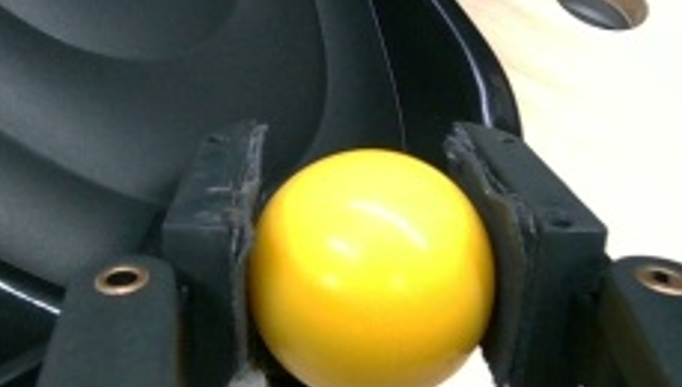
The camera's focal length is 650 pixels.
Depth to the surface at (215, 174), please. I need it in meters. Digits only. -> 0.087
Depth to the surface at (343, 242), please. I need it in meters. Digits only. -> 0.082
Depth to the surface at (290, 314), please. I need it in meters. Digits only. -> 0.082
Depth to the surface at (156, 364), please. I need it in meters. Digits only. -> 0.059
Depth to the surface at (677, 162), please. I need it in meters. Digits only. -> 0.283
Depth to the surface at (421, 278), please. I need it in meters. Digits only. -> 0.081
